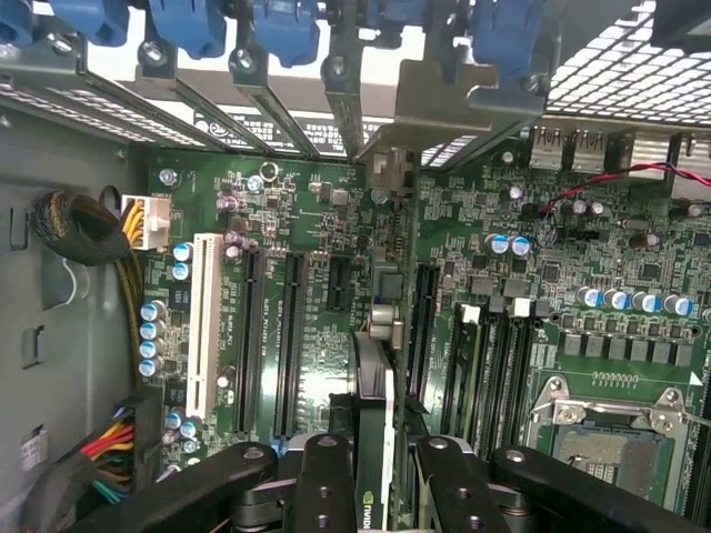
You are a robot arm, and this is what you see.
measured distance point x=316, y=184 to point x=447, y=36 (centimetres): 12.0
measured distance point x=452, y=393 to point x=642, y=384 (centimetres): 9.1
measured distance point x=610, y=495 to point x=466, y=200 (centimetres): 14.2
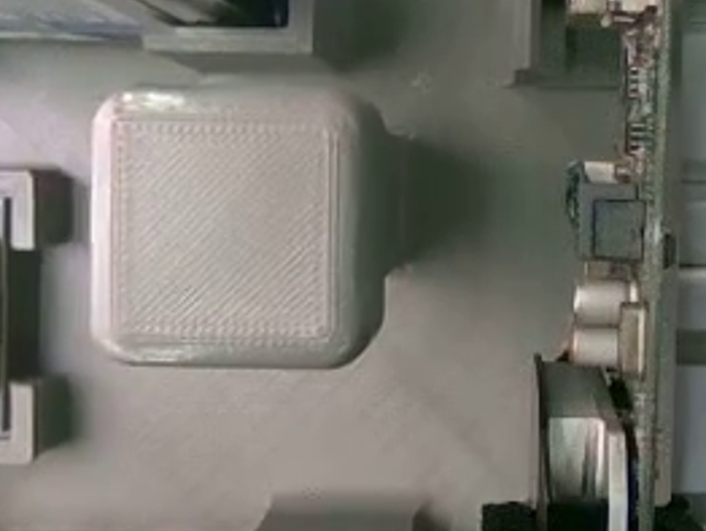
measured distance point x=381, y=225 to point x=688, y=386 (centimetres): 15.6
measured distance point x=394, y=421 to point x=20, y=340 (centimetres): 8.7
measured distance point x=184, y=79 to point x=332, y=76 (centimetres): 3.4
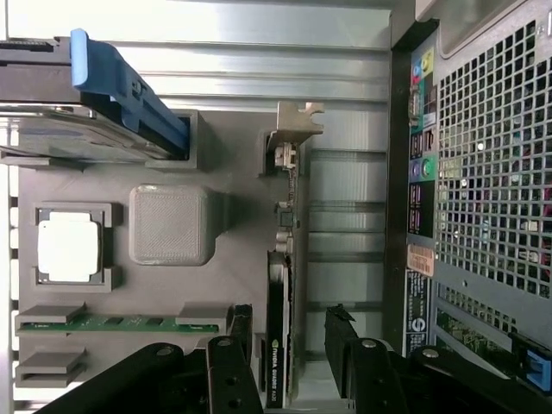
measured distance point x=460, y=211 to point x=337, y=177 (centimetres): 10.1
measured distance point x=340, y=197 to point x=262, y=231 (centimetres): 6.7
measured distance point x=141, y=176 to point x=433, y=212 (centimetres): 20.6
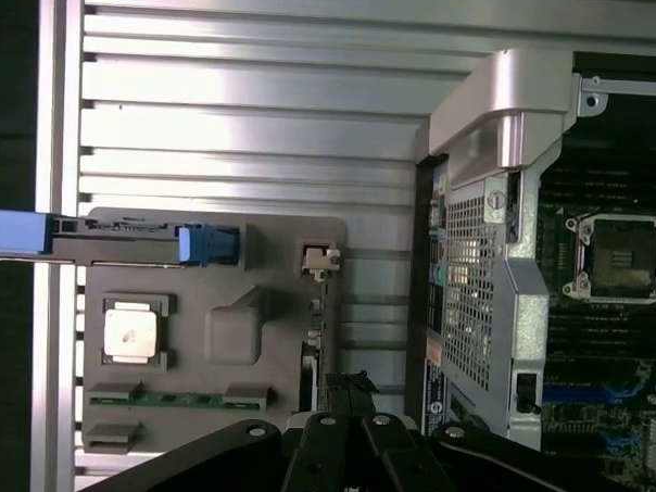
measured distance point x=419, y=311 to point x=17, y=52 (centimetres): 141.8
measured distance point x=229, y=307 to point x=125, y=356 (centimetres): 17.2
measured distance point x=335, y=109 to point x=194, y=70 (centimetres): 12.5
